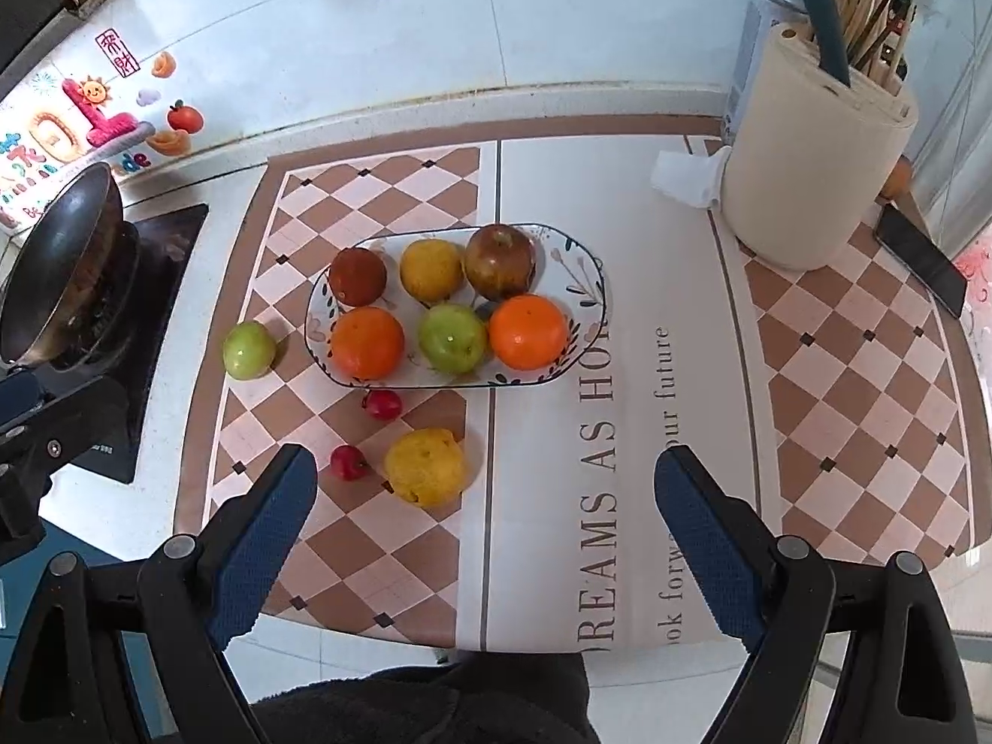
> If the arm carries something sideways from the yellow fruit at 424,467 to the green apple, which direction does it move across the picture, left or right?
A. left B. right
A.
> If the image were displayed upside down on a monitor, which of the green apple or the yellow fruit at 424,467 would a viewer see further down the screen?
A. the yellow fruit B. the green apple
B.
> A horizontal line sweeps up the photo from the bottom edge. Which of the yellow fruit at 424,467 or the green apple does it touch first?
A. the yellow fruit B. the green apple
A.
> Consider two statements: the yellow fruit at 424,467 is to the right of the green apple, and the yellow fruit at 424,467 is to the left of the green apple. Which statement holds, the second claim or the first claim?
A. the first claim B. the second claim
A.
